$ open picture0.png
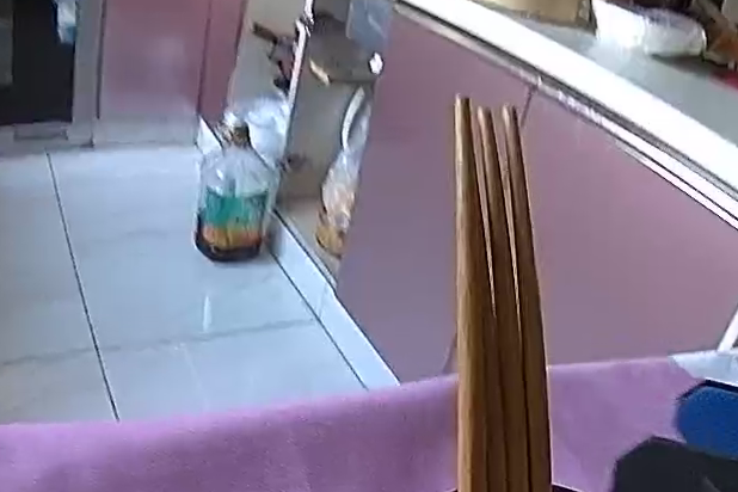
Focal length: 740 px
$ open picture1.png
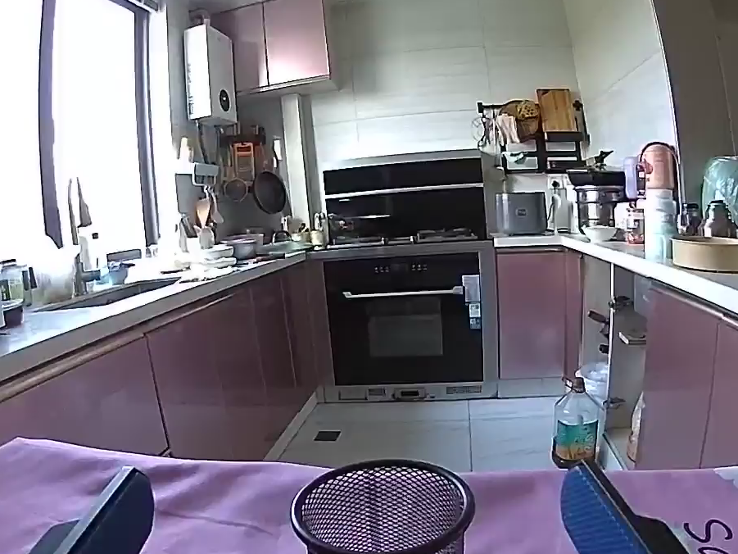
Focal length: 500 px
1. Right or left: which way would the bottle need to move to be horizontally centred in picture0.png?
Right.
